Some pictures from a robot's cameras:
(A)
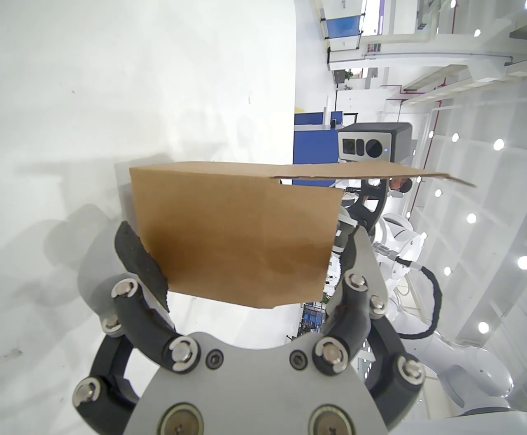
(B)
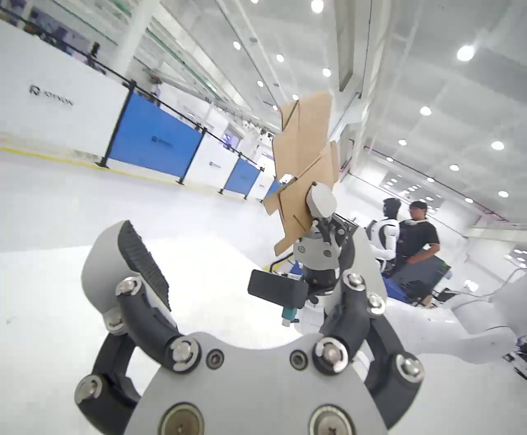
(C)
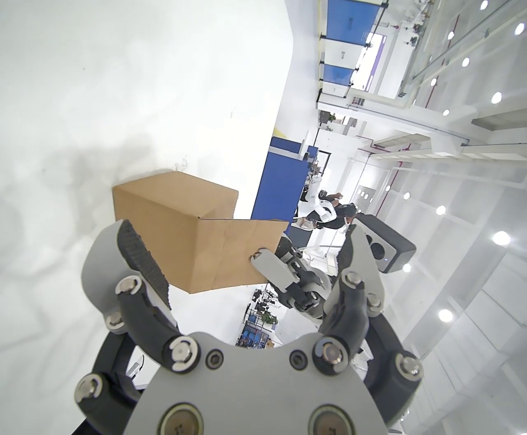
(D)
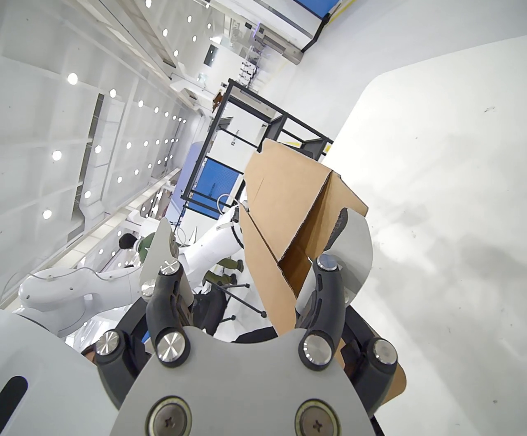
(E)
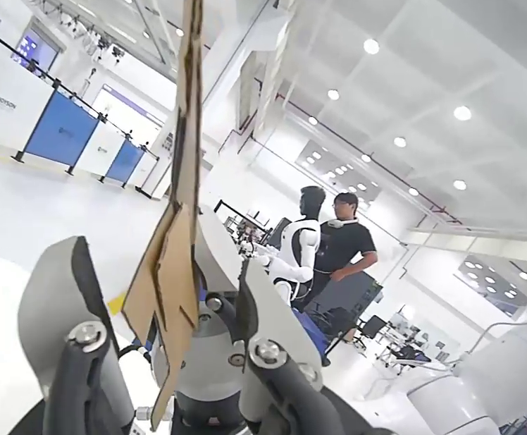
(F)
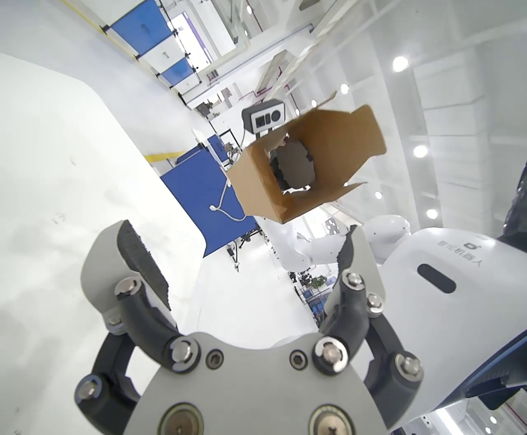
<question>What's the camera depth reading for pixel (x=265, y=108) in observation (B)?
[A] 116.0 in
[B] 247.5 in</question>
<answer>[B] 247.5 in</answer>
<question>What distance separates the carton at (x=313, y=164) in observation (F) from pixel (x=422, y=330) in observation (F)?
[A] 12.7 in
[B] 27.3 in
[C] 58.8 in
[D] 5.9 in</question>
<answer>[A] 12.7 in</answer>
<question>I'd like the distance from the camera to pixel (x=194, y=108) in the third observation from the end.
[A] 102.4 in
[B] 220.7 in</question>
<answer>[B] 220.7 in</answer>
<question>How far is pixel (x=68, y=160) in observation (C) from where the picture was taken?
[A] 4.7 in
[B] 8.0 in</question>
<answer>[A] 4.7 in</answer>
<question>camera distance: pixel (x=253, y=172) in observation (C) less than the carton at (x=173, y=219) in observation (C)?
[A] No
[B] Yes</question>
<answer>[A] No</answer>
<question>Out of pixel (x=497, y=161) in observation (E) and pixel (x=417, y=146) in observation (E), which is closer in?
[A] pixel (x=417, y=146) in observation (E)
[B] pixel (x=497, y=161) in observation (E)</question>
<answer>[B] pixel (x=497, y=161) in observation (E)</answer>
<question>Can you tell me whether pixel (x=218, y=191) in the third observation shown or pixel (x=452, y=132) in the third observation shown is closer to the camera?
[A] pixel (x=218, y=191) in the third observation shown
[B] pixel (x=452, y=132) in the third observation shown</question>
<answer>[A] pixel (x=218, y=191) in the third observation shown</answer>
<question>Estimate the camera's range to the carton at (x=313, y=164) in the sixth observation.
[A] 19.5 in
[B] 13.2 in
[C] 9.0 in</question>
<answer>[C] 9.0 in</answer>
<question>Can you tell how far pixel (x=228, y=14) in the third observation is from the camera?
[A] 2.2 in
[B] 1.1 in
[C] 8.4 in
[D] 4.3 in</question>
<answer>[C] 8.4 in</answer>
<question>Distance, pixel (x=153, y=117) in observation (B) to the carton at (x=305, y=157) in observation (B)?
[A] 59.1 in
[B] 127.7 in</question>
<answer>[B] 127.7 in</answer>
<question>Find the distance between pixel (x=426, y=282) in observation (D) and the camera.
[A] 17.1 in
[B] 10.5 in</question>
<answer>[B] 10.5 in</answer>
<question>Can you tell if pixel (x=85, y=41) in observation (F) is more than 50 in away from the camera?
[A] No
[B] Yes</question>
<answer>[B] Yes</answer>
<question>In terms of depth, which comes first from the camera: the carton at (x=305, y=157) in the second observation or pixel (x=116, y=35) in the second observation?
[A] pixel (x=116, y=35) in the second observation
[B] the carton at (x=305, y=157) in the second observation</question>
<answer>[B] the carton at (x=305, y=157) in the second observation</answer>
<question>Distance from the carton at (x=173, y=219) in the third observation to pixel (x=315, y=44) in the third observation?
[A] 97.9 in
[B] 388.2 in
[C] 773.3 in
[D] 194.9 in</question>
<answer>[D] 194.9 in</answer>
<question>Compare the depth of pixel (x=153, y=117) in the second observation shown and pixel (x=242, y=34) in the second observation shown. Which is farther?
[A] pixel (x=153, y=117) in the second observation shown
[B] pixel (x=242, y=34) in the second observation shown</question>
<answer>[B] pixel (x=242, y=34) in the second observation shown</answer>
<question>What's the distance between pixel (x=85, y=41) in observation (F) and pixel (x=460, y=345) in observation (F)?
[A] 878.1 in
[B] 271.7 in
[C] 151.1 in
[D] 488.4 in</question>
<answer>[C] 151.1 in</answer>
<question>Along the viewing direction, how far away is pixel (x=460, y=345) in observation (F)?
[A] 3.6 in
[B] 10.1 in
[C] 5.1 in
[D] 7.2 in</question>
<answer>[B] 10.1 in</answer>
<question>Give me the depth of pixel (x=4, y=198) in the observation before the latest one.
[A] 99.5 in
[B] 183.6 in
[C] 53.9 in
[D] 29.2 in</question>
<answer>[A] 99.5 in</answer>
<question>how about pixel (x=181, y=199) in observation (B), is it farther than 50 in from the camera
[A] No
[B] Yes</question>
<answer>[B] Yes</answer>
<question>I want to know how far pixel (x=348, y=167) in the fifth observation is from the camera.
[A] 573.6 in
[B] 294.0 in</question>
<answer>[B] 294.0 in</answer>
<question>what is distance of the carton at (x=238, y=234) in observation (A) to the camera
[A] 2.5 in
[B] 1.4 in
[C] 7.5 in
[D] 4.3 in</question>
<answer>[D] 4.3 in</answer>
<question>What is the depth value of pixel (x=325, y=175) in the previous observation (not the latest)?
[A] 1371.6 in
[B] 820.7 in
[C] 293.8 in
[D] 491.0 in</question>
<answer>[C] 293.8 in</answer>
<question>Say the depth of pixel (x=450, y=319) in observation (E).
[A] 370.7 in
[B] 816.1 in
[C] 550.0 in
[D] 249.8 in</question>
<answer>[D] 249.8 in</answer>
